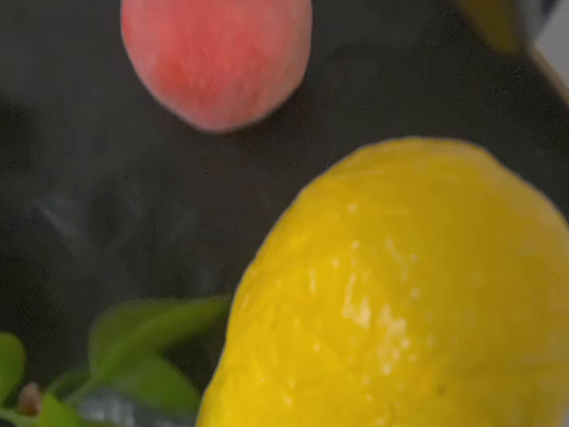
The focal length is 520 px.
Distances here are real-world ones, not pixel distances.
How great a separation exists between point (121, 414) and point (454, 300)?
0.274ft

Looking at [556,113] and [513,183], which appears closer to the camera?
[513,183]

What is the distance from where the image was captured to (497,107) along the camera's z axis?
13.4 centimetres

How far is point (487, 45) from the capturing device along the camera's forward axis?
13.9cm

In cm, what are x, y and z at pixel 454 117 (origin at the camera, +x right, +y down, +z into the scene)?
(4.1, -2.1, 13.3)

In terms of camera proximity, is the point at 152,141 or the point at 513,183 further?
the point at 152,141

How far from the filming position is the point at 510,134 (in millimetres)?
132

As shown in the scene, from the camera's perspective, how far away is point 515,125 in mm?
132

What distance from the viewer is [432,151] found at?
72 mm

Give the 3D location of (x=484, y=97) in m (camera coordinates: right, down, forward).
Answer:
(0.049, -0.026, 0.135)

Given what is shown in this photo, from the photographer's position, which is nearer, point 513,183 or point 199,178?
point 513,183

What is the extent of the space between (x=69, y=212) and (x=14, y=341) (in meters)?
0.046

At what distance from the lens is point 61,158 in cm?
12.9

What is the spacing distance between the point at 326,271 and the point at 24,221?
0.093m

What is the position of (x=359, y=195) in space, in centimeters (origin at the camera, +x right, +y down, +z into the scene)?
(1.0, -0.2, 6.8)

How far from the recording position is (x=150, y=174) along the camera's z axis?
5.06 inches

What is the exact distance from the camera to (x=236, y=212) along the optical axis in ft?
0.413

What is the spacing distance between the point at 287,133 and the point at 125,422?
7.6cm

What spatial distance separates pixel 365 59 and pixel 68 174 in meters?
0.080

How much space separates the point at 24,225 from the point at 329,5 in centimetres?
9.5

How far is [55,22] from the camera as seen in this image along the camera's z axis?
14.0 cm
